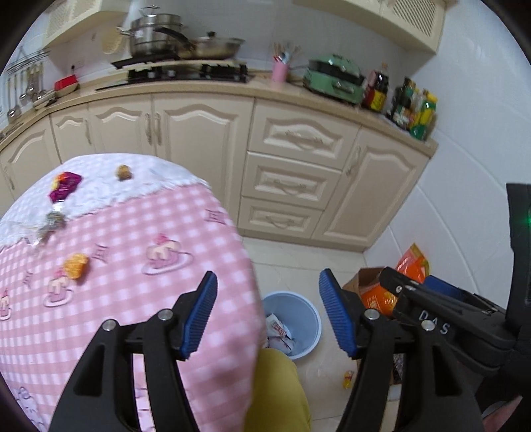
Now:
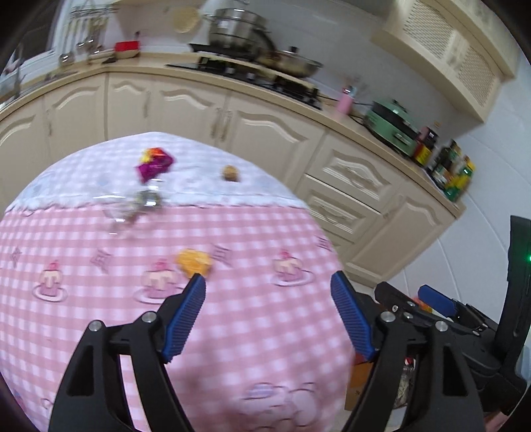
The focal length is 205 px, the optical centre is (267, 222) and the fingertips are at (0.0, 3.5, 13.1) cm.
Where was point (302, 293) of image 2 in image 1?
[174, 280]
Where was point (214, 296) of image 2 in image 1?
[88, 293]
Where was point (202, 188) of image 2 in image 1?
[98, 195]
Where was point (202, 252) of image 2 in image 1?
[85, 254]
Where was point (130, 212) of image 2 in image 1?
[41, 234]
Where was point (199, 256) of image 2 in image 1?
[81, 258]
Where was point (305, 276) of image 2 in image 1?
[181, 259]
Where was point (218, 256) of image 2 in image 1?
[98, 254]
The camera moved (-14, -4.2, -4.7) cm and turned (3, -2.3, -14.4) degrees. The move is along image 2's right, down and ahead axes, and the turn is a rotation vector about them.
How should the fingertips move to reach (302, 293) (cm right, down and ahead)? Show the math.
In image 1: (174, 280)
Lens distortion: too large to triangulate
Estimated depth: about 23.3 cm
Right of the camera: about 4.2 cm
Down from the camera: about 8.5 cm
From the fingertips = (right, down, depth) - fingertips = (4.2, 8.5, 23.3) - (0.0, 3.5, 13.1) = (4.2, 5.0, 10.2) cm
Between the fingers? no
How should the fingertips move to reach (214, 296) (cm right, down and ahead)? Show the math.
In image 1: (88, 293)
Lens distortion: too large to triangulate
Estimated depth: about 19.7 cm
Right of the camera: about -5.4 cm
Down from the camera: about 7.6 cm
From the fingertips = (right, down, depth) - fingertips = (-5.4, 7.6, 19.7) - (0.0, 3.5, 13.1) = (-5.4, 4.1, 6.6) cm
Between the fingers? no
